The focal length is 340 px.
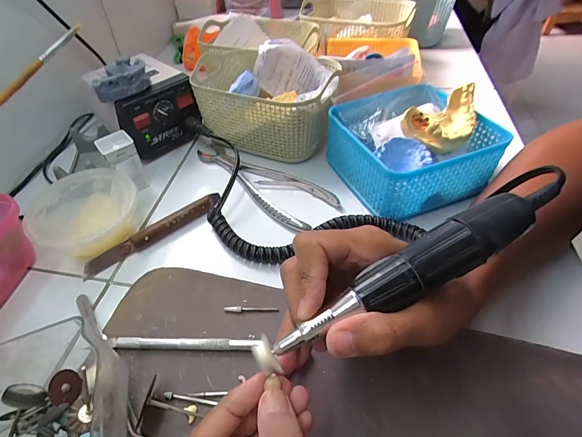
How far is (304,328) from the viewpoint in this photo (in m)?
0.188

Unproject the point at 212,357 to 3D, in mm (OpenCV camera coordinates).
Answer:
(-59, 103, 251)

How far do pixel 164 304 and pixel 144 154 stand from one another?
0.704ft

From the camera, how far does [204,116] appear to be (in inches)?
16.33

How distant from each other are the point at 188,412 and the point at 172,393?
0.76 inches

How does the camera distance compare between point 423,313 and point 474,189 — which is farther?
point 474,189

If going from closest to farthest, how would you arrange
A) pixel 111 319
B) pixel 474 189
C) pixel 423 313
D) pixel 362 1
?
1. pixel 423 313
2. pixel 111 319
3. pixel 474 189
4. pixel 362 1

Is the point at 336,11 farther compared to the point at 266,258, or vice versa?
the point at 336,11

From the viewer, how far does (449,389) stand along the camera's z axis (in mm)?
238

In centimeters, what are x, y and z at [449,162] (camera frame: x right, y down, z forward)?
(13.4, -4.8, 31.1)

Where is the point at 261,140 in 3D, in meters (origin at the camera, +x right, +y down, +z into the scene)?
(-0.035, -0.090, 0.398)

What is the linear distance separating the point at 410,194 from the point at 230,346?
0.672ft

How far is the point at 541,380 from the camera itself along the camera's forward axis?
244 millimetres

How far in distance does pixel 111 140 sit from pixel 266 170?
17.5 centimetres

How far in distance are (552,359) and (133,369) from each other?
0.292m

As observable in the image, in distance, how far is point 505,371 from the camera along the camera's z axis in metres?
0.246

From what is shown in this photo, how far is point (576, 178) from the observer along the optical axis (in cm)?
31.5

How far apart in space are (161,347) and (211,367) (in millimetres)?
42

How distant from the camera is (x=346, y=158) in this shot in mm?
366

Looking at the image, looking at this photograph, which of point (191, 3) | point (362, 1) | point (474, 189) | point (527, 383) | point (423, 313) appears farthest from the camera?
point (191, 3)

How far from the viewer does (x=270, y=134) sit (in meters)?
0.386

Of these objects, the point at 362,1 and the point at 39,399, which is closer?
the point at 39,399

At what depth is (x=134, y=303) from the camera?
0.924 feet
